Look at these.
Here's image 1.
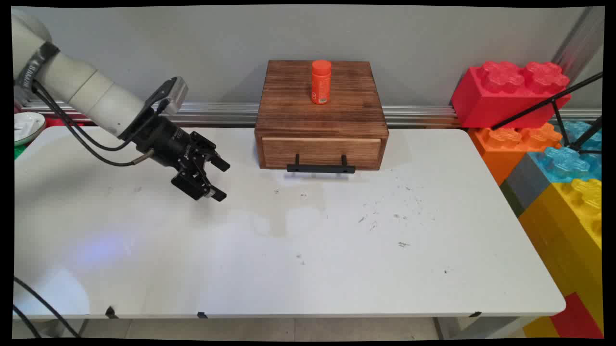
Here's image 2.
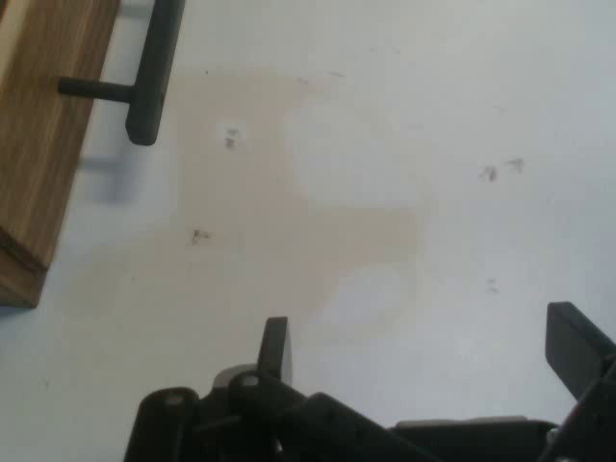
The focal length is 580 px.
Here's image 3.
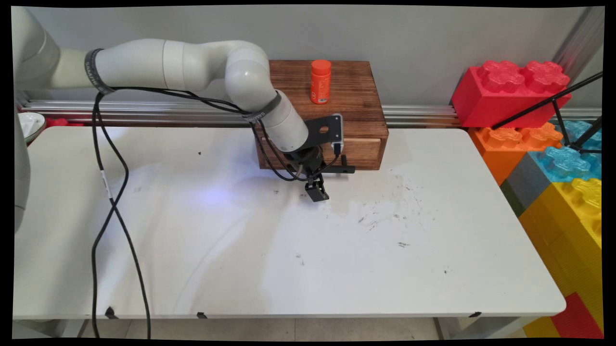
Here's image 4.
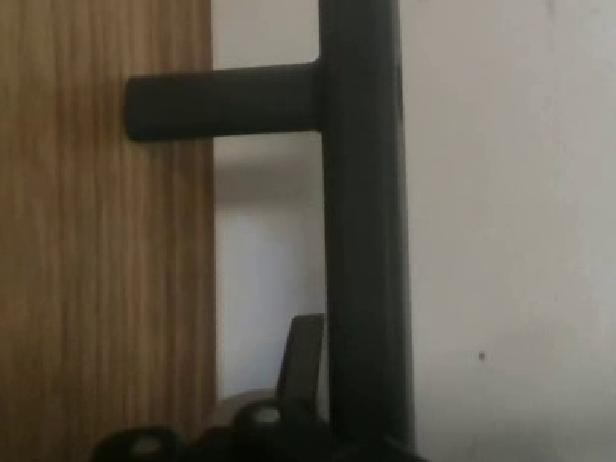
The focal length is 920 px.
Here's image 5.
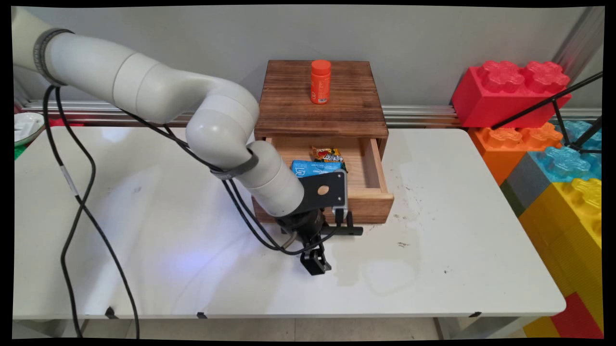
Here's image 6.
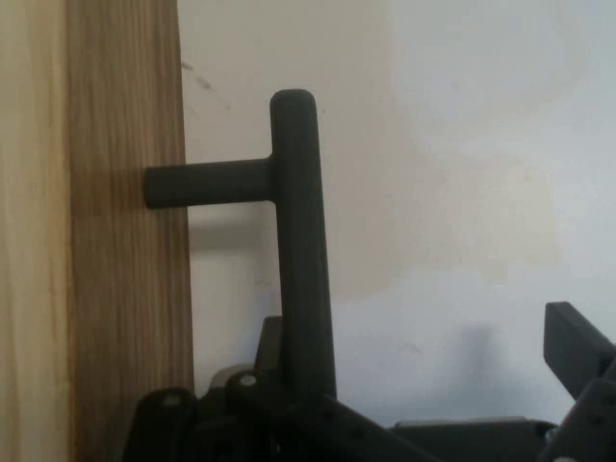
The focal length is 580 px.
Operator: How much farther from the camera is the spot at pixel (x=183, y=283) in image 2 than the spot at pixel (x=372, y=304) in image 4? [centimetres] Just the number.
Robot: 18.8
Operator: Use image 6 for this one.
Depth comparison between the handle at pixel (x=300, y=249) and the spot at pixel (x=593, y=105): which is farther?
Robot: spot at pixel (x=593, y=105)
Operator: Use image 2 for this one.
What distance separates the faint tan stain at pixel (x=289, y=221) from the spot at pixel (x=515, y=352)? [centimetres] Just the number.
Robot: 16.0
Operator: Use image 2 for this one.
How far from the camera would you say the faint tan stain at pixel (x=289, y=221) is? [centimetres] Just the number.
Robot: 37.5
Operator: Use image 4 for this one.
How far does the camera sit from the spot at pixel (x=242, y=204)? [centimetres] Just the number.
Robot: 25.0
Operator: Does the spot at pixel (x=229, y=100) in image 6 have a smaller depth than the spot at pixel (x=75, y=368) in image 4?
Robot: No
